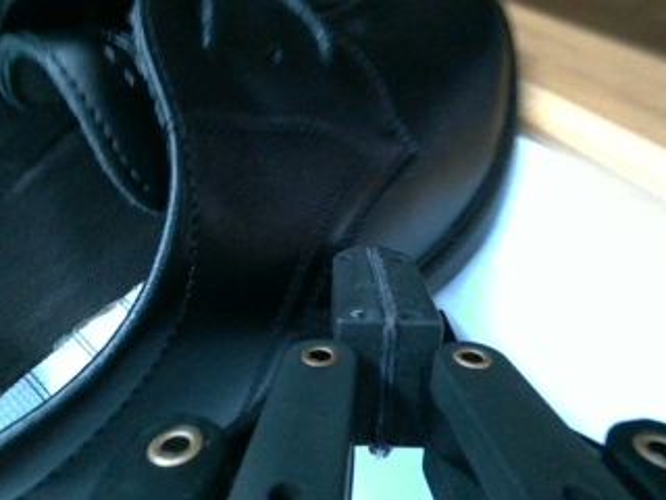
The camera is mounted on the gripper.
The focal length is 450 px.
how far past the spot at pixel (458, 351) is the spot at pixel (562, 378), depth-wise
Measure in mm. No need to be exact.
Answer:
~64 mm
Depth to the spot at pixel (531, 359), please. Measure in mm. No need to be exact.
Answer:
~141 mm
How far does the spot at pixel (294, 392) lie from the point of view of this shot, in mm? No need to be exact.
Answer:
~63 mm
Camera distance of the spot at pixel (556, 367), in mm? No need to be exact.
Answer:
~139 mm
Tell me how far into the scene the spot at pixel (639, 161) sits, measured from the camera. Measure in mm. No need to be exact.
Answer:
~166 mm
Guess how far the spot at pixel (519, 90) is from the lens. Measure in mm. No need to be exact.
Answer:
~201 mm
